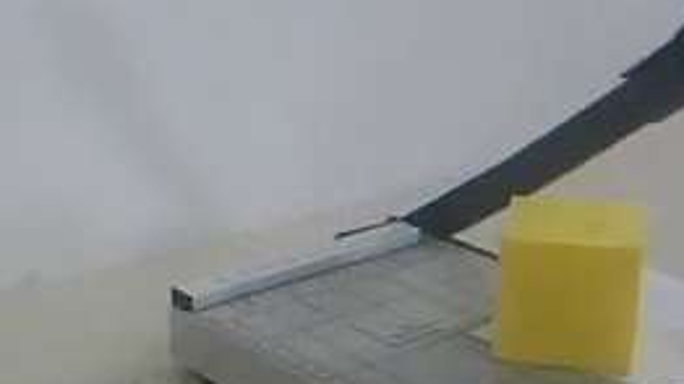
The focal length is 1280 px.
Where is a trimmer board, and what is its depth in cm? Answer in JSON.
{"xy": [345, 340], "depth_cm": 61.3}
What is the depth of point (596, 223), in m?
0.57
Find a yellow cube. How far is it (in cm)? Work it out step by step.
Pixel: (570, 254)
Edge pixels: (562, 364), (577, 201)
Size in the image = sqrt((577 - 562)^2 + (364 - 201)^2) = 164 px
Real size: about 7.6 cm
Distance = focal length * real size / size in the image = 1280 * 7.6 / 164 = 59.3 cm
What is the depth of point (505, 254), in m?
0.57
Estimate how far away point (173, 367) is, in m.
0.68
